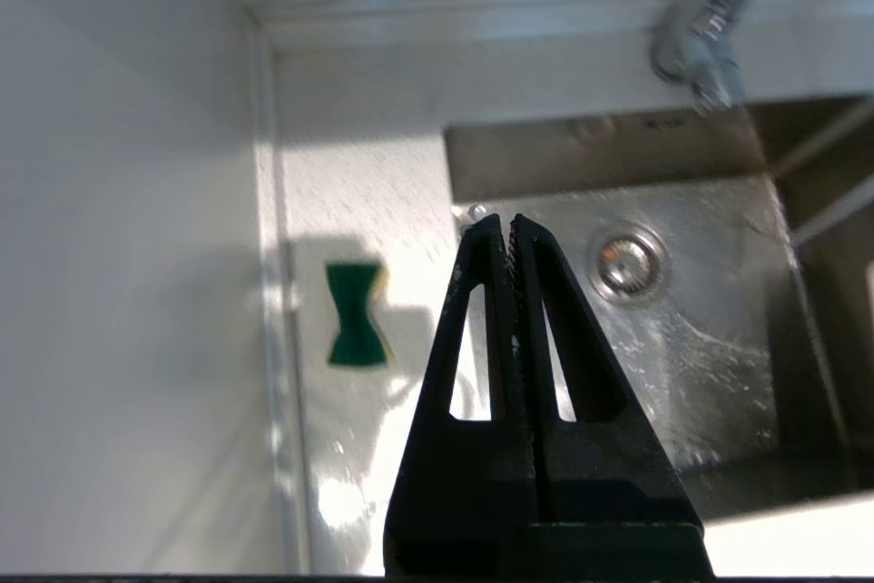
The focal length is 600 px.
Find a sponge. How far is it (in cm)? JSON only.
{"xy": [354, 312], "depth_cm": 51.6}
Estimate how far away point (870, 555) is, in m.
0.540
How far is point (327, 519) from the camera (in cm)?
47.1
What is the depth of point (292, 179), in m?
0.548
